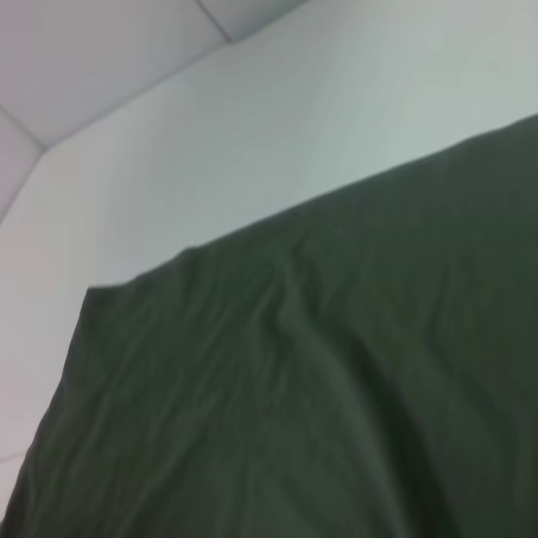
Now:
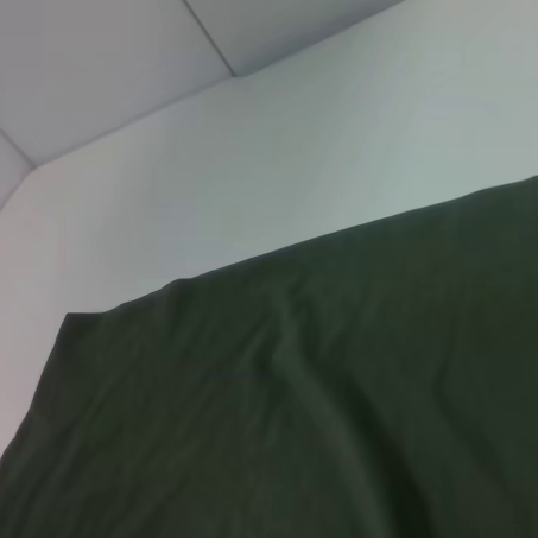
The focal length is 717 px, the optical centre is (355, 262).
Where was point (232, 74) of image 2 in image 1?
[227, 40]
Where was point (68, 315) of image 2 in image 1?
[89, 289]
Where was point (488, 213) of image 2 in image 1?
[474, 161]
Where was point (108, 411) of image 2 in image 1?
[132, 376]
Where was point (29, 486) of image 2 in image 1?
[65, 450]
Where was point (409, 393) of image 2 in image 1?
[404, 339]
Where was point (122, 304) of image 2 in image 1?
[138, 276]
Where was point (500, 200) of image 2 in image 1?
[485, 147]
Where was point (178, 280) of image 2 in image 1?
[188, 249]
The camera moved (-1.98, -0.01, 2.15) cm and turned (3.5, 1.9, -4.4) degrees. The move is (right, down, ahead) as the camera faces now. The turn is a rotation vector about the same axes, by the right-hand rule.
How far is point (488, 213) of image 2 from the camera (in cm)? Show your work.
In image 1: (474, 161)
Lens distortion: small
Corrected for the turn = (474, 161) rotated by (-3.5, -1.9, 4.4) degrees = (455, 214)
Parallax in x = 455 - 488 = -33 px
Pixels from centre = 455 - 355 = 100 px
Depth = (focal length · move right - pixels from centre · move ahead) / parallax = (717 · (-1.98) - 100 · 2.15) / (-33) = (-1419.66 - 215) / (-33) = -1634.66 / (-33) = 49.5 cm
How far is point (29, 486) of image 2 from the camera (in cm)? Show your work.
In image 1: (65, 450)
Lens distortion: small
Corrected for the turn = (65, 450) rotated by (-3.5, -1.9, 4.4) degrees = (16, 476)
Parallax in x = 16 - 29 = -13 px
Pixels from centre = 16 - 355 = -339 px
Depth = (focal length · move right - pixels from centre · move ahead) / parallax = (717 · (-1.98) - (-339) · 2.15) / (-13) = (-1419.66 - (-728.85)) / (-13) = -690.81 / (-13) = 53.1 cm
